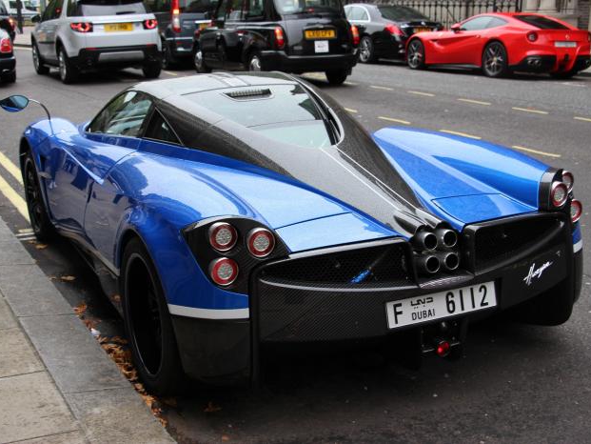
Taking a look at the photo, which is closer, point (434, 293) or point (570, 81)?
point (434, 293)

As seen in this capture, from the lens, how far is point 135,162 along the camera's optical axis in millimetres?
4461

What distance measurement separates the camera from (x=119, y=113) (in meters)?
5.29

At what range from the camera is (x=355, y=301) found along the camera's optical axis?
11.5 ft

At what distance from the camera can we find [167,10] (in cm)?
2106

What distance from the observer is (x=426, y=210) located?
395 cm

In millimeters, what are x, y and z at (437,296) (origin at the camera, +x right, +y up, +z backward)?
(580, -306, -3642)

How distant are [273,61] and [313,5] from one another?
124 centimetres

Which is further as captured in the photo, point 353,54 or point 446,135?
point 353,54

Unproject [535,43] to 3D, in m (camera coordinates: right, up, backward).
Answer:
(4.57, 3.40, -16.98)

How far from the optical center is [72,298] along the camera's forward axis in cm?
547

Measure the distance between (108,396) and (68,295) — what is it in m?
1.84

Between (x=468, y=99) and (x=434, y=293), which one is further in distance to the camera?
(x=468, y=99)

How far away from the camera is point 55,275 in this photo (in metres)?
5.88

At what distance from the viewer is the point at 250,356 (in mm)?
3498

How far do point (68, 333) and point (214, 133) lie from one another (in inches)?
49.7

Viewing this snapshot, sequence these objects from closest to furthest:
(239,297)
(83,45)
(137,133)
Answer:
(239,297), (137,133), (83,45)

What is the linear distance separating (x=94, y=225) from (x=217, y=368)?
5.05 ft

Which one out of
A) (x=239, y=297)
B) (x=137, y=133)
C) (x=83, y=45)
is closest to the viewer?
(x=239, y=297)

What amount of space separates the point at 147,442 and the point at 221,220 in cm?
91

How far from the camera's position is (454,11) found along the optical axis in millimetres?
31357

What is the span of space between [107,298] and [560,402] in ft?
9.30

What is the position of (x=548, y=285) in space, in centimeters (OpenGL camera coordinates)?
(115, -29, -404)
